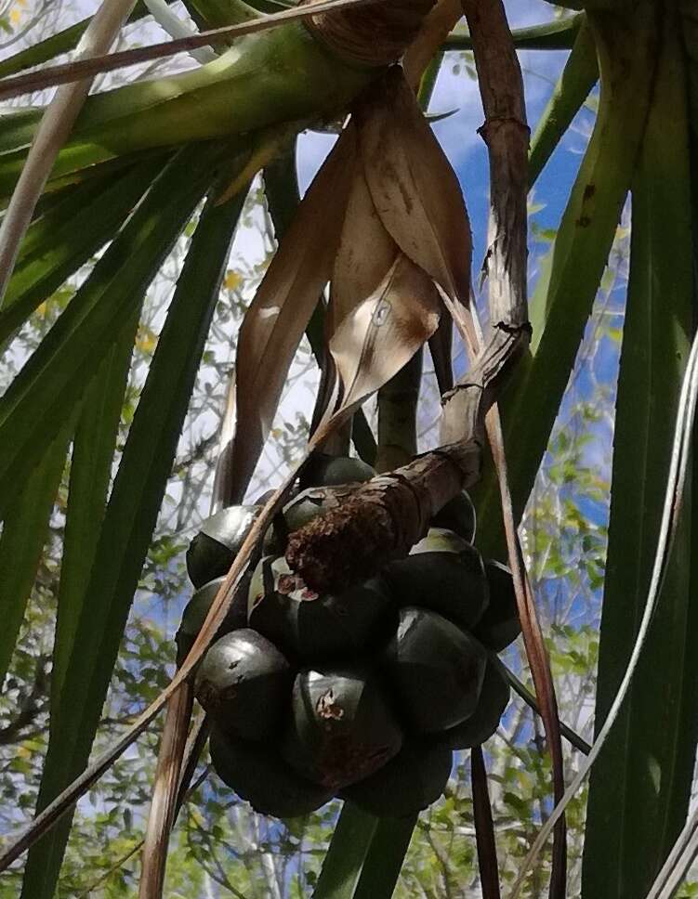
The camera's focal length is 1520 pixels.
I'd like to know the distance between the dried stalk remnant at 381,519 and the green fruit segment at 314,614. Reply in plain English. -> distance from the dried stalk remnant at 381,519 to the green fruit segment at 314,614 is roughly 8.2 cm
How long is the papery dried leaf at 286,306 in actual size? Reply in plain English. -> The span of the papery dried leaf at 286,306 along its longest direction is 22.0 cm.
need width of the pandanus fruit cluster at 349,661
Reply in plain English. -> The pandanus fruit cluster at 349,661 is roughly 15.4 cm across.
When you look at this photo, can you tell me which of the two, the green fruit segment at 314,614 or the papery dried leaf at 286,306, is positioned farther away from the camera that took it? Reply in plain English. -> Of the green fruit segment at 314,614 and the papery dried leaf at 286,306, the one farther from the camera is the papery dried leaf.
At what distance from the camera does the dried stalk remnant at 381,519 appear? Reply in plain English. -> The image puts the dried stalk remnant at 381,519 at a depth of 58.5 cm.
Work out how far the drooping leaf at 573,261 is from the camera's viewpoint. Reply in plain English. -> From the viewpoint of this photo, the drooping leaf at 573,261 is 93.5 cm away.
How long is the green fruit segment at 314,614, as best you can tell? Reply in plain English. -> The estimated length of the green fruit segment at 314,614 is 5.8 cm.
